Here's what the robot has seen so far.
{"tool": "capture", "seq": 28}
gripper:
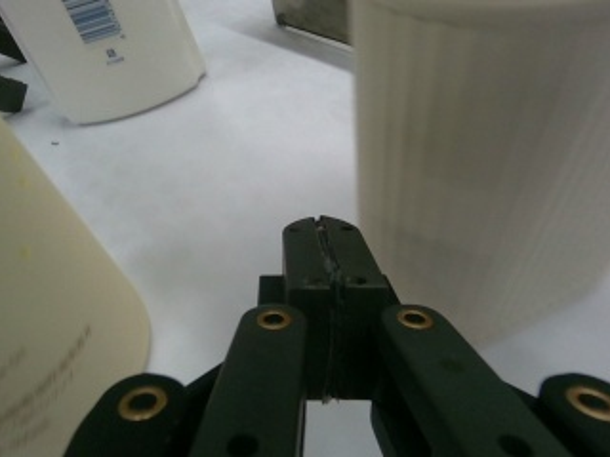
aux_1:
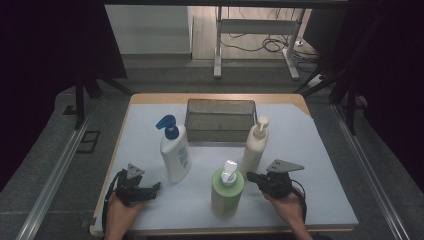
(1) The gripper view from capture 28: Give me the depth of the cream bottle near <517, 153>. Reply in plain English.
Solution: 9.0 cm, roughly.
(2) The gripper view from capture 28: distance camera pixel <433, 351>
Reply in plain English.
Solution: That's 6.4 cm.
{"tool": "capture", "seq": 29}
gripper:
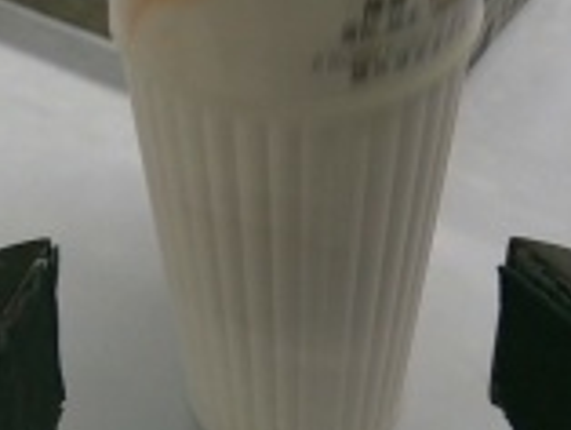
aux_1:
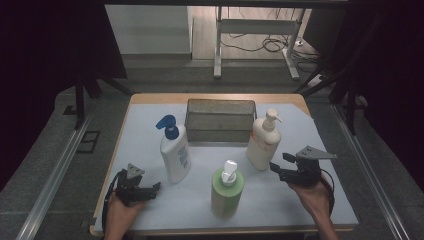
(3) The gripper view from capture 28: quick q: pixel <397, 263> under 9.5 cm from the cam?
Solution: No
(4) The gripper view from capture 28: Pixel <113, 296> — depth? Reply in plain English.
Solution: Roughly 13.6 cm from the viewpoint.
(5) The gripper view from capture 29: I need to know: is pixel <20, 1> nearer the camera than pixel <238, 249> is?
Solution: No
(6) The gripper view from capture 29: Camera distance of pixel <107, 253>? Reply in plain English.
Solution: It's roughly 23.6 cm from the lens.
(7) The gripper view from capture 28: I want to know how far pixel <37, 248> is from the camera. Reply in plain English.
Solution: Looks like 10.1 cm.
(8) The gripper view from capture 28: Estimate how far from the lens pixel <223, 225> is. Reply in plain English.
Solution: 19.2 cm from the camera.
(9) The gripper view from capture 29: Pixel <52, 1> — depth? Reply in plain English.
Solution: 30.8 cm.
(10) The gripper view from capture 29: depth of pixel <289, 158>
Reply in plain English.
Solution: The depth is 12.0 cm.
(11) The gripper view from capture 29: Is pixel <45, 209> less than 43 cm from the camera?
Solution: Yes
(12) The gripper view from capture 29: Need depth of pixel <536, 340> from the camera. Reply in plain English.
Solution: It's about 9.3 cm away.
